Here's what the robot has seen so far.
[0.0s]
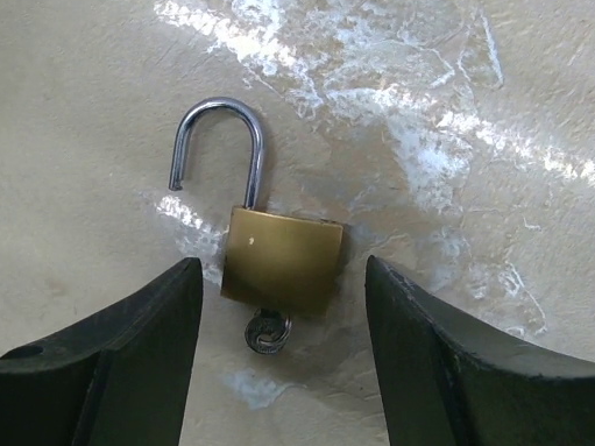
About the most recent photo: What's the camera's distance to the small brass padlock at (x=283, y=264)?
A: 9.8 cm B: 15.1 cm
B
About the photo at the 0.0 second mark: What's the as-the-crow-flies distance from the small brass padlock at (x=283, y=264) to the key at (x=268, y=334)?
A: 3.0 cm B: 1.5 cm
A
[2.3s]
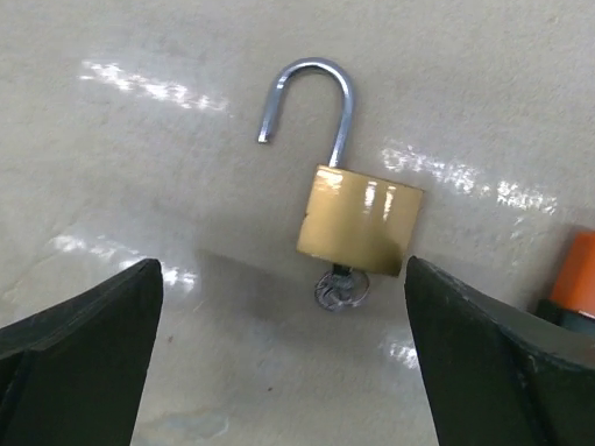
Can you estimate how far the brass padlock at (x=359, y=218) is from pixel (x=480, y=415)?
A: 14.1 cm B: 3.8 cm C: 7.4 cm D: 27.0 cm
C
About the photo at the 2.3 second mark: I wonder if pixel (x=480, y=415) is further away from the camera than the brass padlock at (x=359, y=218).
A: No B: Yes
A
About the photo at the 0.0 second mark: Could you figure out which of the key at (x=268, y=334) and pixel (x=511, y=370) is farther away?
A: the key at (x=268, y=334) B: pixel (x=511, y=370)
A
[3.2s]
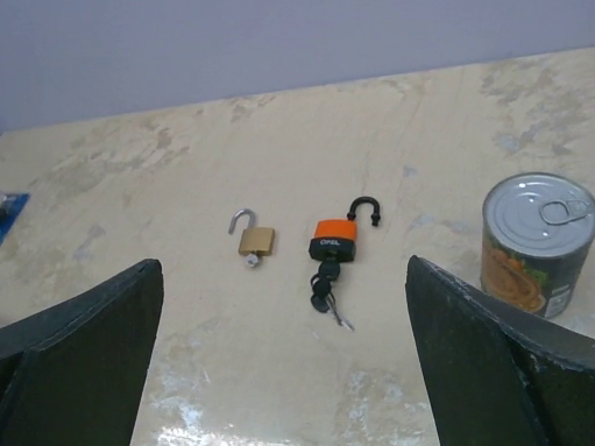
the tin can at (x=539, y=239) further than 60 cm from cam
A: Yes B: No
B
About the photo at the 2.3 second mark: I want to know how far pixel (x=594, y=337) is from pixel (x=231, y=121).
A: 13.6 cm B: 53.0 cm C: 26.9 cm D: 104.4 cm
A
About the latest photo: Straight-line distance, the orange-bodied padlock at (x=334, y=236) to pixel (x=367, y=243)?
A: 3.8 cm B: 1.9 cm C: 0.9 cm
A
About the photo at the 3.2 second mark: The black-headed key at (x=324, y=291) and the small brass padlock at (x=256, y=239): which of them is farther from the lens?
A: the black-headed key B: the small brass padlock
B
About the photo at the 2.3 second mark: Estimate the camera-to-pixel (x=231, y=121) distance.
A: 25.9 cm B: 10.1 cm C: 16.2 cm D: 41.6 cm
C
